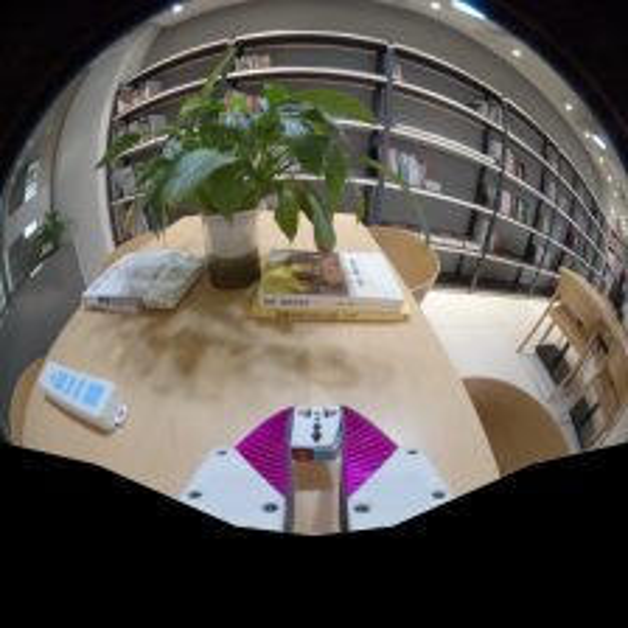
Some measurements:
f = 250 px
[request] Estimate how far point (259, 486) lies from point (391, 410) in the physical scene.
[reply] Approximately 19.6 cm
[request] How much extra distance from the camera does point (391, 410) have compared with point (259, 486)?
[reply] Approximately 16.3 cm
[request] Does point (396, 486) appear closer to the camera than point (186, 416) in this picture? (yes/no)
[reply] Yes
